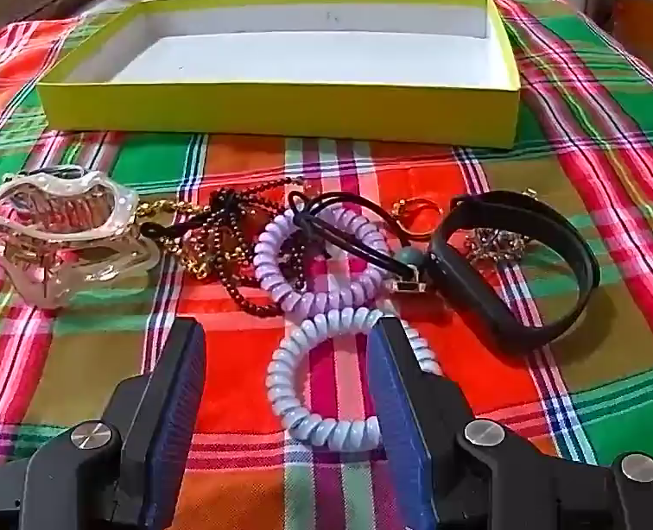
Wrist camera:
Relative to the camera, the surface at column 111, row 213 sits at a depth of 19.1 centimeters.
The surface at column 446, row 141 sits 26.0 centimeters from the camera.
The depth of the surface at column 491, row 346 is 18.1 centimeters.
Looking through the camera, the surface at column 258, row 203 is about 22.7 centimeters away.
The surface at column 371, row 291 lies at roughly 19.7 centimeters from the camera.
